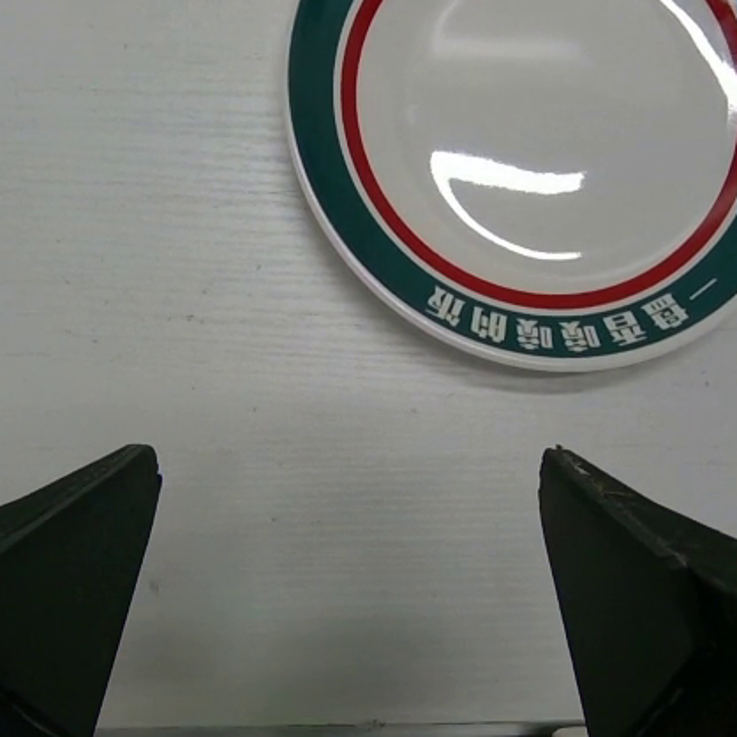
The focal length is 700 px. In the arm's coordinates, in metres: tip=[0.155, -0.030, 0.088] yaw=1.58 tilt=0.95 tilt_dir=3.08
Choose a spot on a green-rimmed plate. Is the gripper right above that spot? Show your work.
Green-rimmed plate: pixel (556, 154)
Where the gripper would land: (330, 450)
Gap right in the picture ~ 0.075 m
Gap up in the picture ~ 0.100 m
Picture right, in the arm's axes = (cos(yaw), sin(yaw)) = (cos(1.58), sin(1.58)) = (-0.009, 1.000)
Picture up, in the arm's axes = (-sin(yaw), cos(yaw)) = (-1.000, -0.009)
Move = gap right * picture right + gap up * picture up = 0.075 * (-0.009, 1.000) + 0.100 * (-1.000, -0.009) = (-0.101, 0.074) m
New position = tip + move = (0.155, -0.030) + (-0.101, 0.074) = (0.054, 0.044) m
Length of the move = sqrt((-0.101)**2 + 0.074**2) = 0.125 m
Lined up (within 0.02 m)? 0.125 >= 0.02, so no
